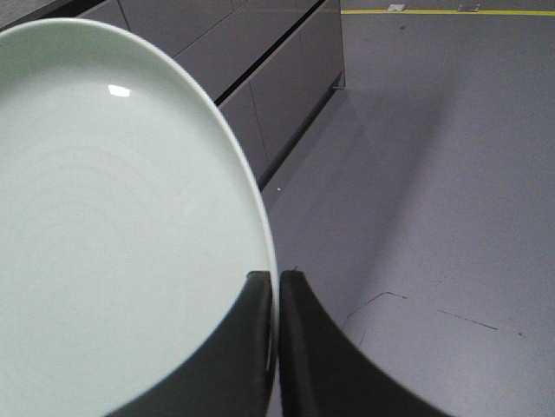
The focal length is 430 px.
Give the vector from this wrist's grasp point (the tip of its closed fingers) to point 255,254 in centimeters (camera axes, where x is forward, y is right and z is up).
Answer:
(2.2, -0.7, 1.0)

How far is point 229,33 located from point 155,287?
1.242 meters

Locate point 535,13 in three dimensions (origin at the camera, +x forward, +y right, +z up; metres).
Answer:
(2.398, 1.438, 0.999)

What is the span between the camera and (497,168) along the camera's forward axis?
1.568 metres

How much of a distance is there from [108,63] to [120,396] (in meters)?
0.115

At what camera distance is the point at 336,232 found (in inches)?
58.34

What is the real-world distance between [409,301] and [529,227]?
47.1cm

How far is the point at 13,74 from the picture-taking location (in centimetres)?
16.5

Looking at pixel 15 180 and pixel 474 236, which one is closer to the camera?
pixel 15 180

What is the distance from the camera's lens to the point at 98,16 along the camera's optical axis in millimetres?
899

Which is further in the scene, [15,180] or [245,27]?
[245,27]

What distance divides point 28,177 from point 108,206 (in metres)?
0.037

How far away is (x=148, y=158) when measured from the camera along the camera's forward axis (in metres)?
0.156

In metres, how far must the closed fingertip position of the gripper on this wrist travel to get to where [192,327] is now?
0.039

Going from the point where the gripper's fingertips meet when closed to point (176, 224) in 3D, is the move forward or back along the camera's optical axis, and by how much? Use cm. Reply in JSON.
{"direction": "forward", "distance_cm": 3.1}

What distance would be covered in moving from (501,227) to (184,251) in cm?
143.5

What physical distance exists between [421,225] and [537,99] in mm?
885

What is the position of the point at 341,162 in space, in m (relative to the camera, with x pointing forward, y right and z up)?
(1.761, 0.268, 0.130)

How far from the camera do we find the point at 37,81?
0.167 m

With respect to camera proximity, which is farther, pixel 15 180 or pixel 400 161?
pixel 400 161

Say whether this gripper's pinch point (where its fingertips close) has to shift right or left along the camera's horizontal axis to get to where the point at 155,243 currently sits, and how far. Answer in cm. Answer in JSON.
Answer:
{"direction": "left", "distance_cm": 4.3}

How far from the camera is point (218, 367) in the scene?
7.1 centimetres

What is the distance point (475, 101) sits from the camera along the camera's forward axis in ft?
6.234

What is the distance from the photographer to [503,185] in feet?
4.929

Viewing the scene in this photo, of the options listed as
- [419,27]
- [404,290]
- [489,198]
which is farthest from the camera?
[419,27]

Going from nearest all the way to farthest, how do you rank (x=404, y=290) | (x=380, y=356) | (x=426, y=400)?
(x=426, y=400) < (x=380, y=356) < (x=404, y=290)

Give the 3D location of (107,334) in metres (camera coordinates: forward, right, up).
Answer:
(0.150, -0.058, -0.049)
